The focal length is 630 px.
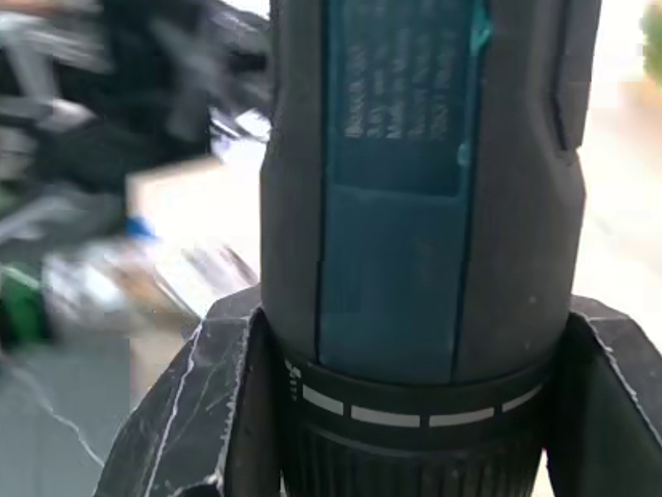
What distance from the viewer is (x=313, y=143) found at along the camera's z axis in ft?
0.20

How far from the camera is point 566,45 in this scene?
5.8 centimetres

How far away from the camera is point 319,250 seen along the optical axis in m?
0.07

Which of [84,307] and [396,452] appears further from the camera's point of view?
[84,307]

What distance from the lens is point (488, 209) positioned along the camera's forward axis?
60 mm

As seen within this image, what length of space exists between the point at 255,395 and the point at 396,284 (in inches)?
0.78

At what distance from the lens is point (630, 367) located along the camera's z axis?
0.214 feet

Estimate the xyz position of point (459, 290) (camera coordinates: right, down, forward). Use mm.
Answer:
(13, 4, 63)

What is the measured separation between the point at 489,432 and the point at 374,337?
0.061 ft

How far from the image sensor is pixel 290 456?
0.266 feet

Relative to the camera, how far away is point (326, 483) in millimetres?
78

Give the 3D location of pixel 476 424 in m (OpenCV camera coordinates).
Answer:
(0.016, 0.019, 0.070)

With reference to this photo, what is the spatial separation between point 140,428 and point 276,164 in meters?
0.03

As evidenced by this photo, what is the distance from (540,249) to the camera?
6.4 cm

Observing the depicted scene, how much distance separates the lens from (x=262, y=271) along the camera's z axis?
0.245 ft

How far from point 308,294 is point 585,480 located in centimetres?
3.8

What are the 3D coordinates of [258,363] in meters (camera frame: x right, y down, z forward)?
(-0.008, 0.013, 0.072)

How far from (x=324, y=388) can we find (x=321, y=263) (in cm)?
1.5

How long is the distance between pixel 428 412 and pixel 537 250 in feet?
0.07

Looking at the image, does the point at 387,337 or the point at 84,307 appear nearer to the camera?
the point at 387,337
